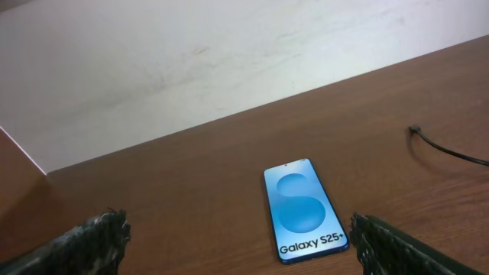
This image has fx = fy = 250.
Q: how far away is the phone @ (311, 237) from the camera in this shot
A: The camera is 27.6 cm from the phone @ (311, 237).
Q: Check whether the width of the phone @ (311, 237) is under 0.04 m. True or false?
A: False.
